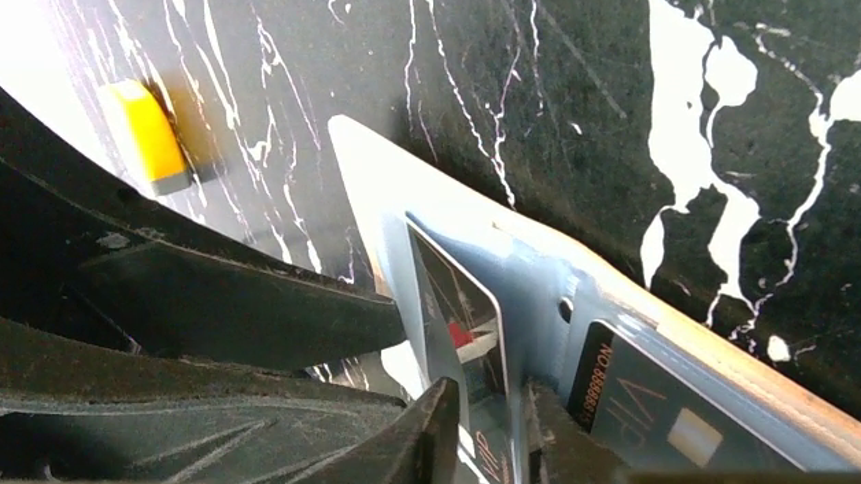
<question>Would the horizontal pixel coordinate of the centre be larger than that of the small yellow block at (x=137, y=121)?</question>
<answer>Yes.</answer>
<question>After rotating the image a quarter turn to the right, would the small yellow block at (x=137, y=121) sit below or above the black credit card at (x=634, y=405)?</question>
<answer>Above.</answer>
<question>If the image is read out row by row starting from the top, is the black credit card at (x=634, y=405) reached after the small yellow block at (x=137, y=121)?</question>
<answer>Yes.</answer>
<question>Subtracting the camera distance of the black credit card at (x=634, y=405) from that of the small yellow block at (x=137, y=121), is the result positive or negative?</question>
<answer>Positive.</answer>
